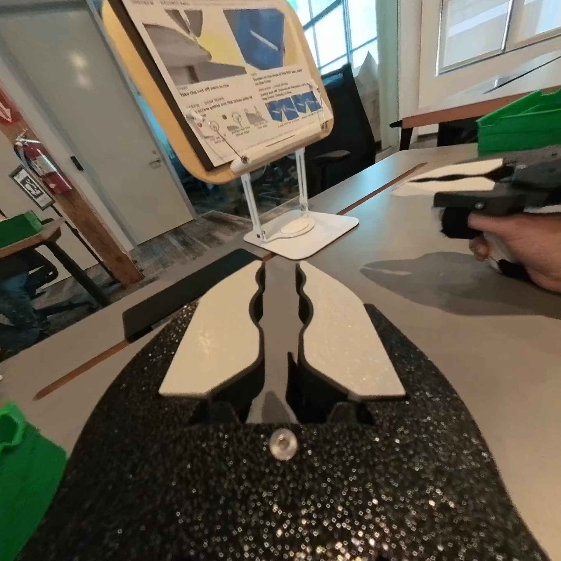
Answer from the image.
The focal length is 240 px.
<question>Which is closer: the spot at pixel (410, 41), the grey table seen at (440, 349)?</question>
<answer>the grey table seen at (440, 349)</answer>
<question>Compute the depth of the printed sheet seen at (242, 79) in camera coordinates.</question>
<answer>about 0.37 meters</answer>
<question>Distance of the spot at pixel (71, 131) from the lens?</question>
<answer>about 2.65 meters</answer>
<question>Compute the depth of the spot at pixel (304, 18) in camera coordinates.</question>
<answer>about 4.21 meters</answer>
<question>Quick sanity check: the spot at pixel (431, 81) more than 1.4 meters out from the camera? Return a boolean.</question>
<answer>true</answer>
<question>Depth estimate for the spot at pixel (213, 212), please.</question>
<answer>about 3.66 meters</answer>
